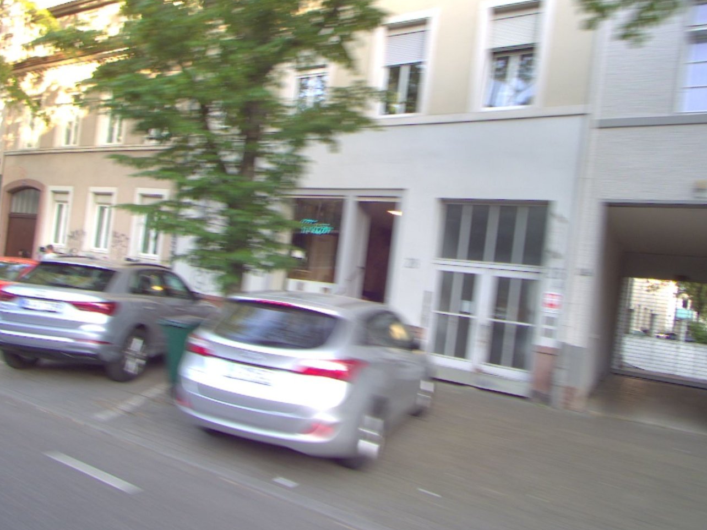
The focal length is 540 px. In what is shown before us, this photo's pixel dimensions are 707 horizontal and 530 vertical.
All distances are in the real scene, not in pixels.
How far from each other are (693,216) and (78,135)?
54.4 ft

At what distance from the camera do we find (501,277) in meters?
10.3

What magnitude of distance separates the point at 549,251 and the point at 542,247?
1.64 feet

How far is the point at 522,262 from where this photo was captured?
1010cm

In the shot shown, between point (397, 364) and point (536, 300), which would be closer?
point (397, 364)

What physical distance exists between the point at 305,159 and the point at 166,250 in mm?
9297

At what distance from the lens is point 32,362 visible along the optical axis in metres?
7.48

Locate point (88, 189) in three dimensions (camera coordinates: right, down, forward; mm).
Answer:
(-8074, -2193, 16524)

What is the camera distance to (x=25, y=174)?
723 inches

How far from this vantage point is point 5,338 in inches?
257

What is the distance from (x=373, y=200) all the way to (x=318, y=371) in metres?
7.50

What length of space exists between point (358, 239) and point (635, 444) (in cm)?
676

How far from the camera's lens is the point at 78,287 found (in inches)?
274

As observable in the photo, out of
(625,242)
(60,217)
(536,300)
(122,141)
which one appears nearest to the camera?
(536,300)

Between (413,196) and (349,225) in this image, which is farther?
(349,225)

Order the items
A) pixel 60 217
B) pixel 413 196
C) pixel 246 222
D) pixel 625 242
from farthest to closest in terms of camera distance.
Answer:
pixel 60 217
pixel 625 242
pixel 413 196
pixel 246 222

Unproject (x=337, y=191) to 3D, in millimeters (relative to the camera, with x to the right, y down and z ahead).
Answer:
(-361, -1554, 12066)

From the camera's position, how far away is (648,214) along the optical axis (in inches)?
401

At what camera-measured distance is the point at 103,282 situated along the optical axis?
698 cm

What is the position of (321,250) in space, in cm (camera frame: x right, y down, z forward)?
(-95, -41, 1594)

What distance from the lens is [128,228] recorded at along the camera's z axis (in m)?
15.5

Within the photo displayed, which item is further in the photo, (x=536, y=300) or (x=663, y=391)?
(x=663, y=391)

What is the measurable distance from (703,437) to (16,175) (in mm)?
20573
